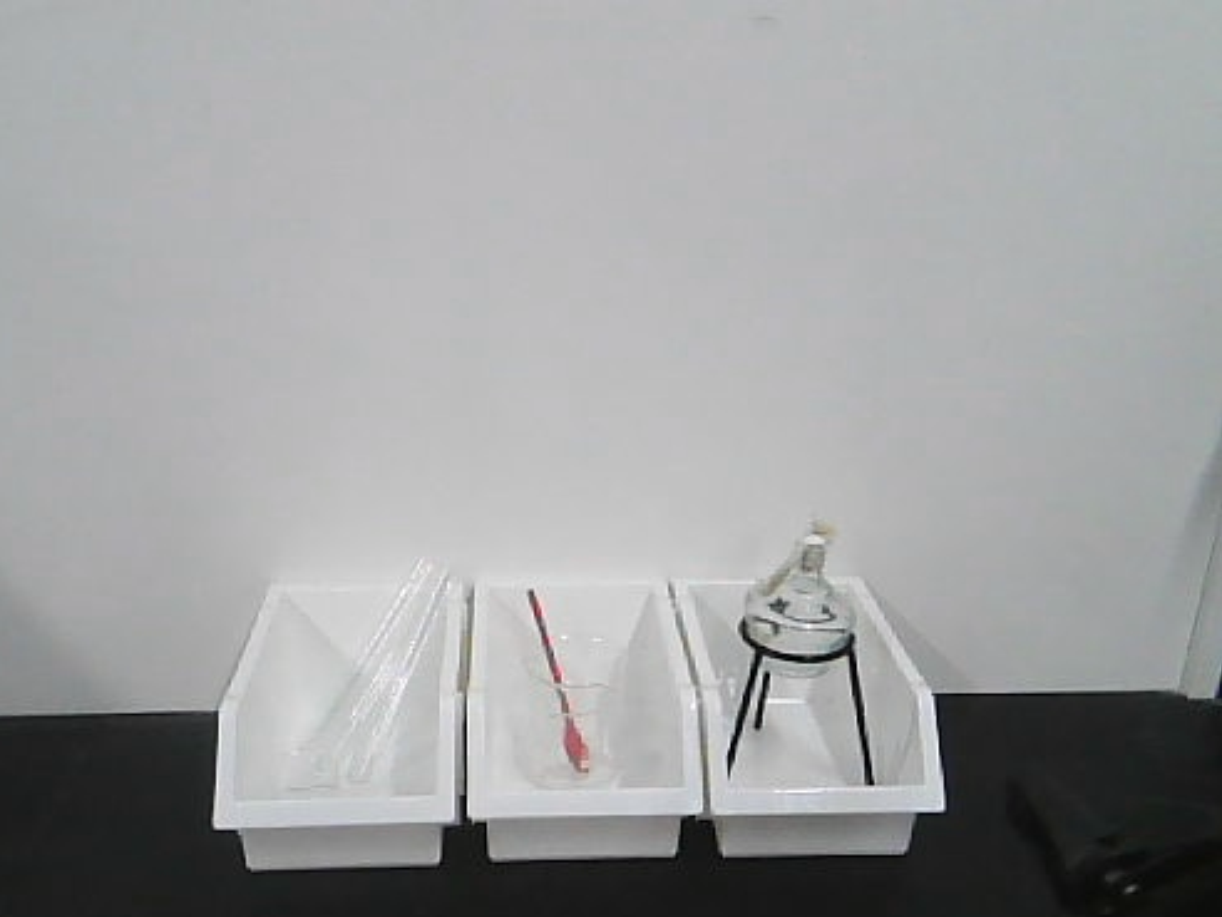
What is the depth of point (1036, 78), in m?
0.845
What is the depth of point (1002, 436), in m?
0.959
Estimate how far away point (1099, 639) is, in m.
1.034
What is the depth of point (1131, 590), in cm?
101.7
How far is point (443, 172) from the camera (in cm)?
85.0
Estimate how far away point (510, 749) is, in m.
0.957
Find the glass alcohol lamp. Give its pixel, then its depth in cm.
(791, 637), 86.1 cm
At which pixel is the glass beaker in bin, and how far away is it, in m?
(570, 721), 0.923 m
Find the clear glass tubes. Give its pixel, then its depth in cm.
(388, 674), 96.6 cm
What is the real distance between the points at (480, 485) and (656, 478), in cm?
13.7
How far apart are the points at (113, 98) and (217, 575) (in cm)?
34.9
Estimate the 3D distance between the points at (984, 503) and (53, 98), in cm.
74.3
